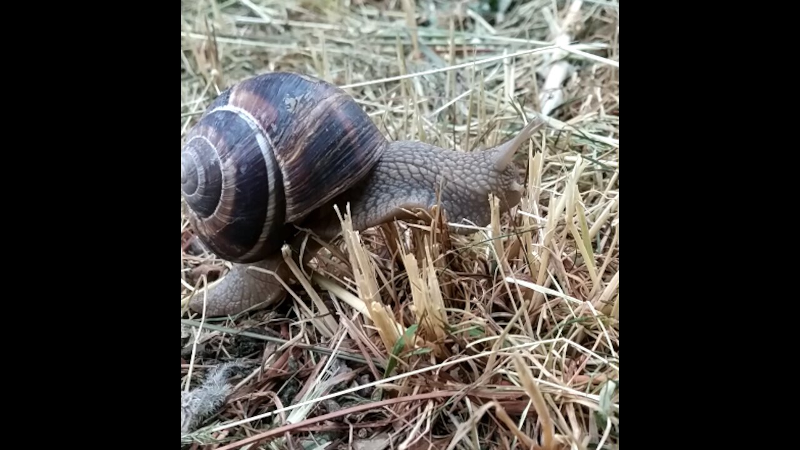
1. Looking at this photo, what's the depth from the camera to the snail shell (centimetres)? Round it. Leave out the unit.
17
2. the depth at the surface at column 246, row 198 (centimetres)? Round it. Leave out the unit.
17
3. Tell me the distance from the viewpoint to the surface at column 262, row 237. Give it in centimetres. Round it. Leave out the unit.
18
